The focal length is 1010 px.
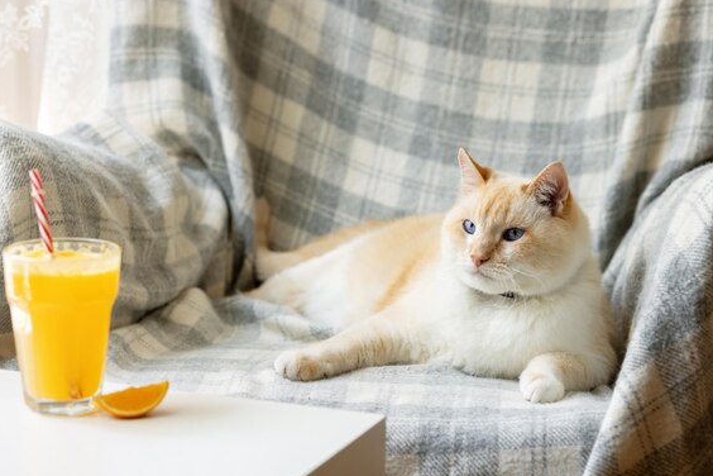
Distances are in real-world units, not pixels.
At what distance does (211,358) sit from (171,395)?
62 centimetres

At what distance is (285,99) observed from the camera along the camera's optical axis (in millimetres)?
2179

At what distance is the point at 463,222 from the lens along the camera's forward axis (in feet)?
4.96

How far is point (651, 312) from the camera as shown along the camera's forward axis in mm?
1310

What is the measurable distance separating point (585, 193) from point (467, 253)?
0.60m

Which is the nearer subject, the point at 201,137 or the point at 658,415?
the point at 658,415

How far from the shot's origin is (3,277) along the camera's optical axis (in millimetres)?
1411

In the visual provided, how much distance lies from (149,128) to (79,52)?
0.69 feet

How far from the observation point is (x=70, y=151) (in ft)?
5.46

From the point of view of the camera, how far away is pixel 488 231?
1.46m

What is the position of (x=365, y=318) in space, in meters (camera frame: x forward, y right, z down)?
(1.78, 0.02, 0.14)

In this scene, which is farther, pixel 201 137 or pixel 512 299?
pixel 201 137

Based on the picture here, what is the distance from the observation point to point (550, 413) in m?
1.30

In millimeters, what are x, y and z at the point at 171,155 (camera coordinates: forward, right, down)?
(2088, -382, -171)

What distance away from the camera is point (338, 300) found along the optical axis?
191cm

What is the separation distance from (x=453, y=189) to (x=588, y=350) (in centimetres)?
67

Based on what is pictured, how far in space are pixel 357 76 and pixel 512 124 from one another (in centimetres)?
35

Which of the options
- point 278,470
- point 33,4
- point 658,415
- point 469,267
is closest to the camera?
point 278,470

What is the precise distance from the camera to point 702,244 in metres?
1.35

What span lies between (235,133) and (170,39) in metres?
0.26

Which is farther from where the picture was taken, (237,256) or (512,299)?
(237,256)

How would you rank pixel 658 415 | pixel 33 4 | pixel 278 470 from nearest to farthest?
pixel 278 470 → pixel 658 415 → pixel 33 4

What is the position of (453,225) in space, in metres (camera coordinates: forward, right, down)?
(1.52, 0.15, -0.02)
